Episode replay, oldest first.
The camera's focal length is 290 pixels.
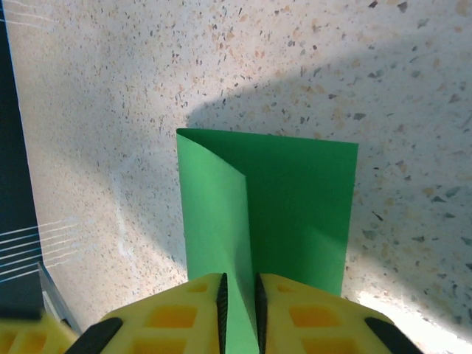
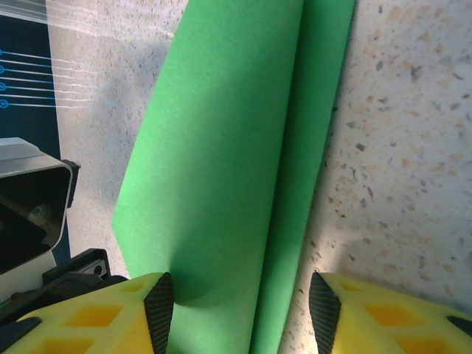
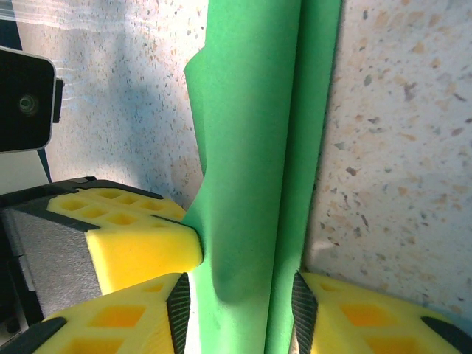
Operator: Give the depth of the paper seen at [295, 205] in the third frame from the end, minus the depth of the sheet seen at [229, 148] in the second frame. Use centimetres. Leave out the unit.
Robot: 2.3
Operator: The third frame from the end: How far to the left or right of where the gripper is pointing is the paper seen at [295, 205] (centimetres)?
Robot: right 2.1
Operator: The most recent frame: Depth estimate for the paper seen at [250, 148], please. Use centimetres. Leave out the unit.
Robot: 8.4
